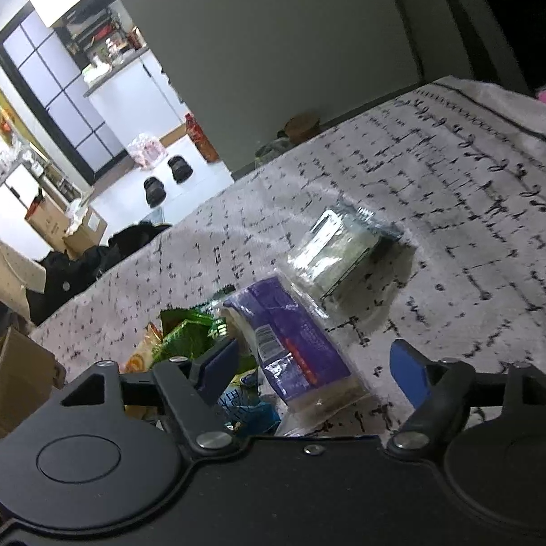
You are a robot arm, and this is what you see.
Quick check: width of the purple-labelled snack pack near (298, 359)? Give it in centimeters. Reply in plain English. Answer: The span of the purple-labelled snack pack near (298, 359) from edge to edge is 4.1 cm.
